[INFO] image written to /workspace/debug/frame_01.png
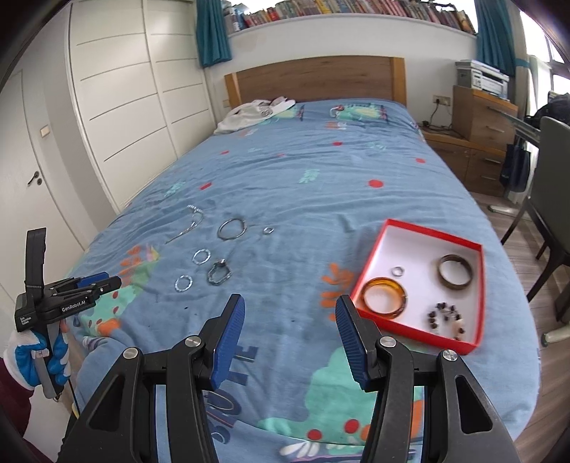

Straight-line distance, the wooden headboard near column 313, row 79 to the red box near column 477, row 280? 181.1 centimetres
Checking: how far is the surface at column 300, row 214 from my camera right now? 49.4 centimetres
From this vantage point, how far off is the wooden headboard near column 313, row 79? 142.2 centimetres
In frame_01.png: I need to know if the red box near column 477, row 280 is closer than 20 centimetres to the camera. nope
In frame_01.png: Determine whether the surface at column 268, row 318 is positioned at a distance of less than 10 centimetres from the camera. nope
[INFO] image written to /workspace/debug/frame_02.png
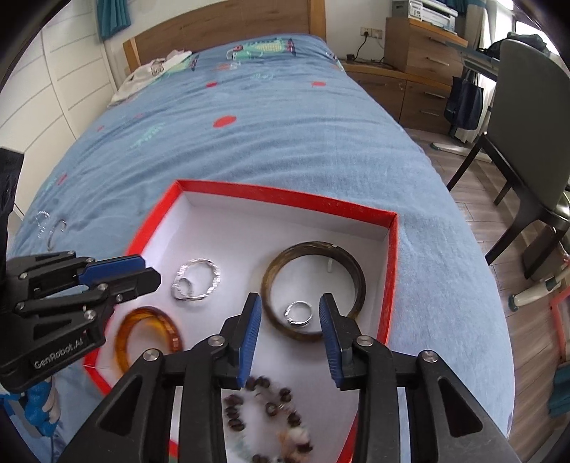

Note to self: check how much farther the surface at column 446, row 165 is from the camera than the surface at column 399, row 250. 85.1 centimetres
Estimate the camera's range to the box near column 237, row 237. 18.9 centimetres
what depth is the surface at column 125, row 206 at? 23.4 centimetres
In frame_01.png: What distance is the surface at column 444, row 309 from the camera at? 26.6 centimetres
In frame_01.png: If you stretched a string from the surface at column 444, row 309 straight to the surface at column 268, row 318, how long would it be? 27.5 centimetres
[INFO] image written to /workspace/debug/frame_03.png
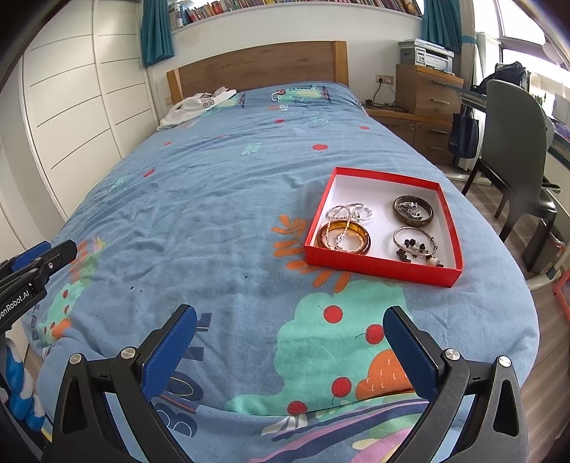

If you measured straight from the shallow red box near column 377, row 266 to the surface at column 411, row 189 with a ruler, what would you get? 20.6 centimetres
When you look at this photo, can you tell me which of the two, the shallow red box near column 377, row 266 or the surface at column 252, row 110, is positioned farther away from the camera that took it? the surface at column 252, row 110
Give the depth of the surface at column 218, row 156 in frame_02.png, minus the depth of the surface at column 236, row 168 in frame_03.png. -23.3 centimetres
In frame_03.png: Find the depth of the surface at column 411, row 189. 35.2 centimetres
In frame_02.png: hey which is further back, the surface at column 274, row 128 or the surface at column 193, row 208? the surface at column 274, row 128
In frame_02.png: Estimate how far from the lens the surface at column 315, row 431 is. 10.1 centimetres
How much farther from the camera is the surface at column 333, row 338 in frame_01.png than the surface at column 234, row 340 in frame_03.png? 6.1 centimetres
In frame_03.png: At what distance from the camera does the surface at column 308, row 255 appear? 27.2 centimetres
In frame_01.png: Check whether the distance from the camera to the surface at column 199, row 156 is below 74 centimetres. nope
